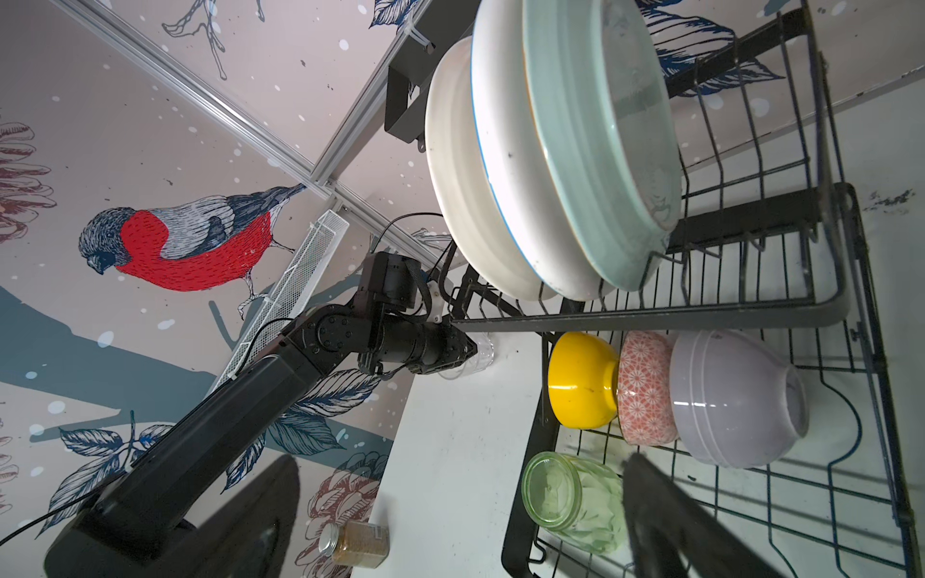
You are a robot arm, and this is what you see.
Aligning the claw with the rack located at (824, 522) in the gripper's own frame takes 28.9 centimeters to the right and 18.5 centimeters down.
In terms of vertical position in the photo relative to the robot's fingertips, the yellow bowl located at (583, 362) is further up.
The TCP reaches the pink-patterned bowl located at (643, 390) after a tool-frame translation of 16.8 centimeters to the right, 12.5 centimeters down and 15.8 centimeters forward.
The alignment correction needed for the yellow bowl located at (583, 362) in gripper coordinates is 13.8 centimeters to the right and 14.6 centimeters down.
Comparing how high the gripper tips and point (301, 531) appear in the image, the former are higher.
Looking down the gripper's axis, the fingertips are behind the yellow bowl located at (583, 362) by 22.0 centimeters.
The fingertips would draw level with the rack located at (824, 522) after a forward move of 8.4 centimeters.
